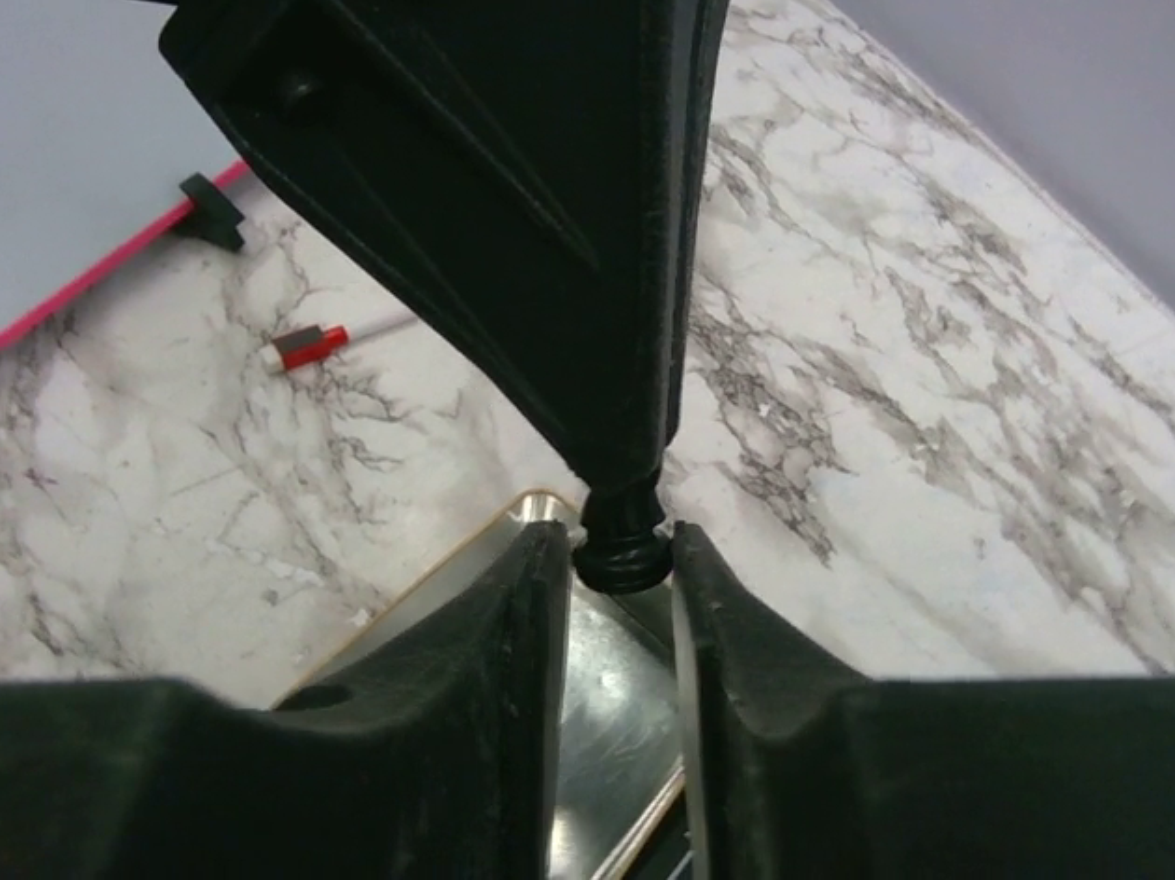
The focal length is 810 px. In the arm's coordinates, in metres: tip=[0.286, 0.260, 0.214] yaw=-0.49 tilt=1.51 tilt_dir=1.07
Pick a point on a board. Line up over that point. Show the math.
Board: pixel (34, 133)
Going straight down, the gripper lands at: (617, 540)
Offset right in the image ~ -0.252 m
Offset up in the image ~ 0.254 m
Image right, in the arm's axes = (cos(yaw), sin(yaw)) = (cos(-0.49), sin(-0.49)) = (0.882, -0.471)
Image up, in the arm's axes = (-sin(yaw), cos(yaw)) = (0.471, 0.882)
Move = offset right * image right + offset up * image up = -0.252 * (0.882, -0.471) + 0.254 * (0.471, 0.882) = (-0.103, 0.343) m
Goal = tip + move = (0.286, 0.260) + (-0.103, 0.343) = (0.183, 0.603) m
Length of the move = sqrt((-0.103)**2 + 0.343**2) = 0.358 m
Lined up before moving (within 0.02 m)? 0.358 >= 0.02, so no
